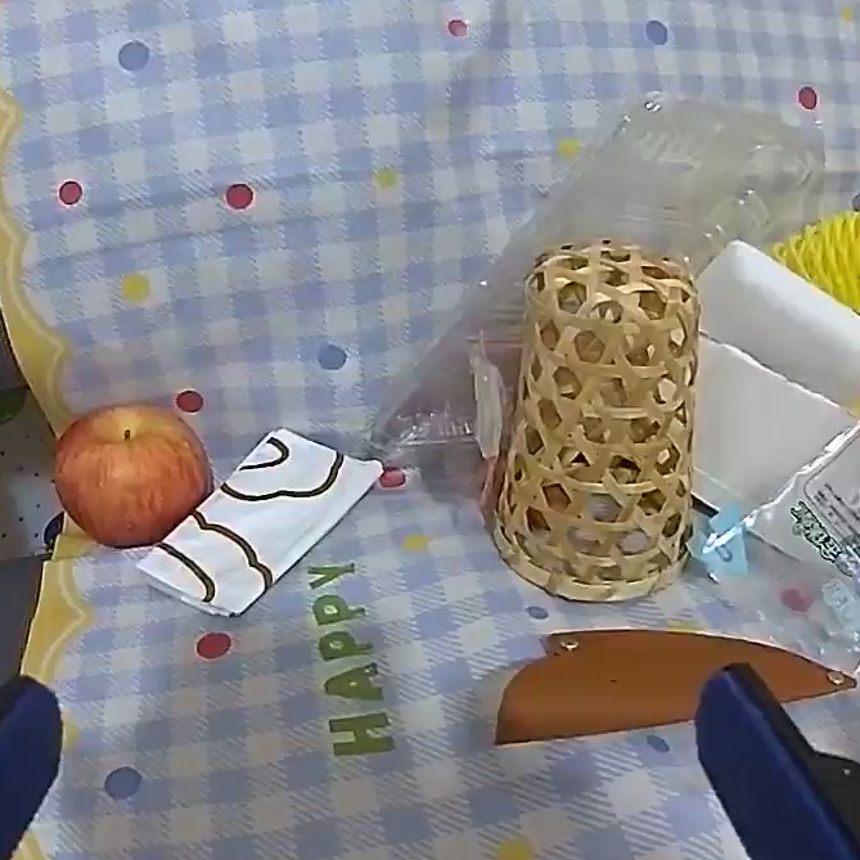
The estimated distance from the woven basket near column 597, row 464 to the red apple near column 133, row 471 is 221 mm.
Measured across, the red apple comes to 77 mm.
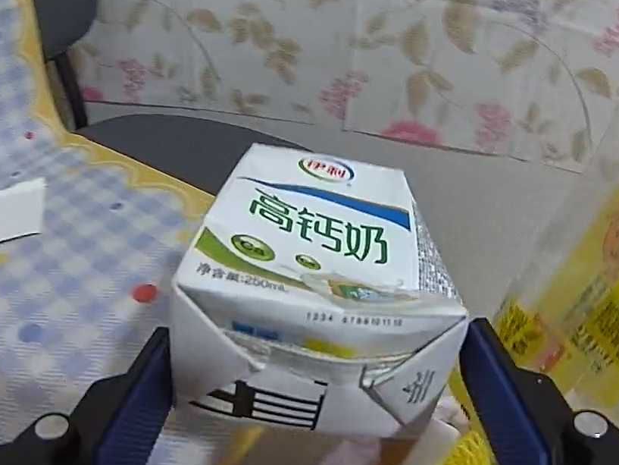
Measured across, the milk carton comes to 66 mm.
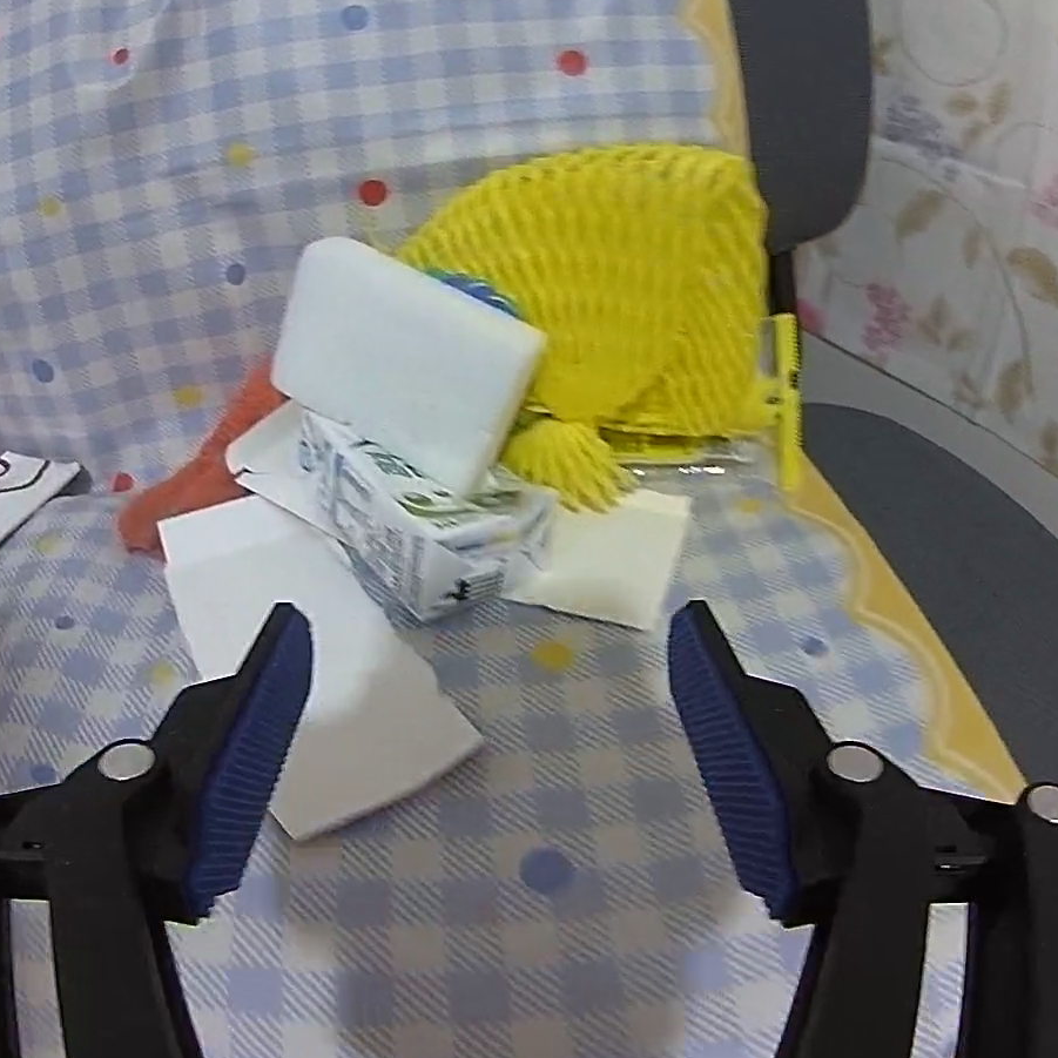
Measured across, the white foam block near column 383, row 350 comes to 71 mm.
